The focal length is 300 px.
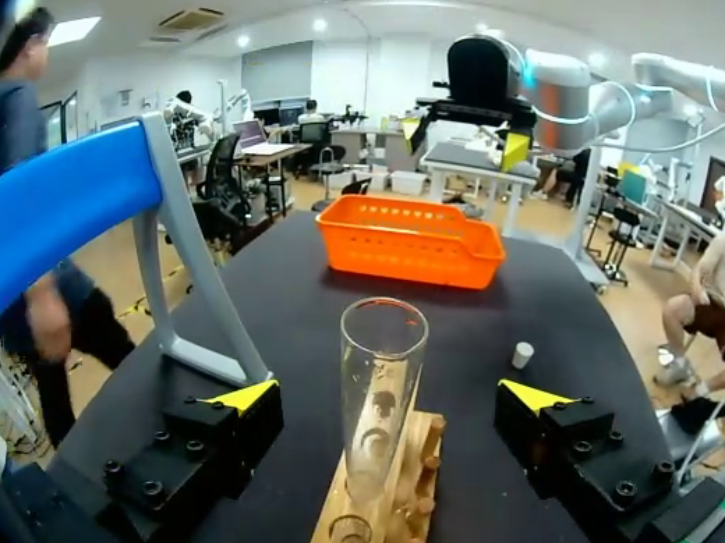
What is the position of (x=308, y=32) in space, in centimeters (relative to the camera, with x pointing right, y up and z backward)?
(-99.0, 397.2, -367.8)

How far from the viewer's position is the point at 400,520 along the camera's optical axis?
6.25 inches

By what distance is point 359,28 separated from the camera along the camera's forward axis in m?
3.543

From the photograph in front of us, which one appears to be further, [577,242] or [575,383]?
[577,242]

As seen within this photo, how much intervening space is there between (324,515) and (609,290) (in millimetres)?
2629

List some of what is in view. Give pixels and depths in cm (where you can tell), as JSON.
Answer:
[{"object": "clear glass test tube", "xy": [381, 389]}, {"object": "orange basket", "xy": [411, 238], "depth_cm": 41.3}]

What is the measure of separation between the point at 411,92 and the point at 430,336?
491.0 cm

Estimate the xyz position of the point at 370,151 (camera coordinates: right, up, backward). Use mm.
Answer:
(83, 1618, -3744)

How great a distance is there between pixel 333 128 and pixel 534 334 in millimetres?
4076

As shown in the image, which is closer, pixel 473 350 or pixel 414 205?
pixel 473 350

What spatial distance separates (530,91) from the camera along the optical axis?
0.347 metres

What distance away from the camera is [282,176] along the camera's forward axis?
7.936 feet

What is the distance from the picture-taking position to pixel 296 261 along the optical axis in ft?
1.687

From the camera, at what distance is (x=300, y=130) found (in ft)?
12.453

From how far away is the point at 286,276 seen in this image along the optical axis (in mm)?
470

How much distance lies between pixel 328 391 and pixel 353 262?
0.232 metres

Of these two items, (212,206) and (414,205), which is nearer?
(414,205)

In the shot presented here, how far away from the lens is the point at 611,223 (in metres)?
3.313
